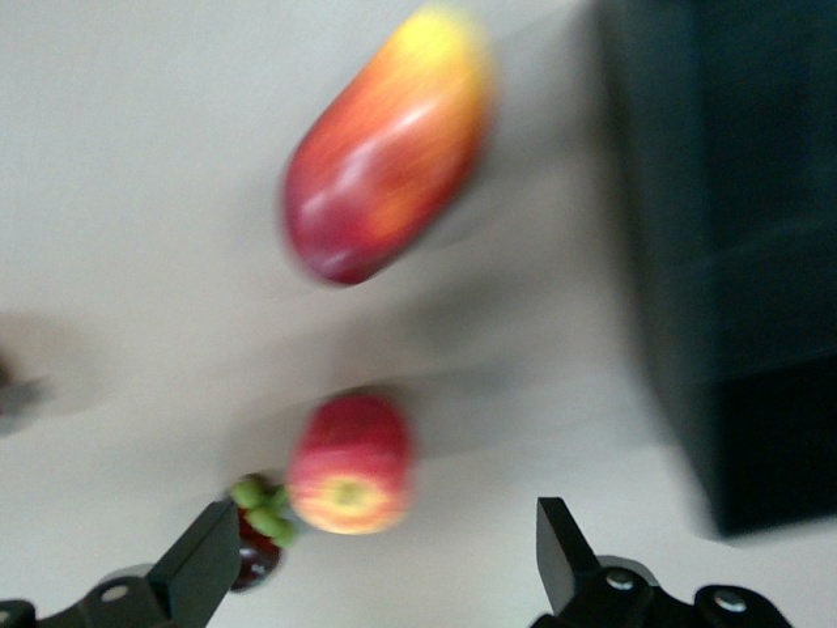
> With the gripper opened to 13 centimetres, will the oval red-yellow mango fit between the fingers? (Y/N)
Y
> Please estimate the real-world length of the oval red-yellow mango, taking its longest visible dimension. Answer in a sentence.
The span of the oval red-yellow mango along its longest direction is 12.7 centimetres.
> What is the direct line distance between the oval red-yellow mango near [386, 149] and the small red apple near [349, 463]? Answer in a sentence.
Going straight from the oval red-yellow mango to the small red apple covers 15.4 centimetres.
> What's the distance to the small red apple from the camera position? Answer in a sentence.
The estimated depth of the small red apple from the camera is 25.6 centimetres.
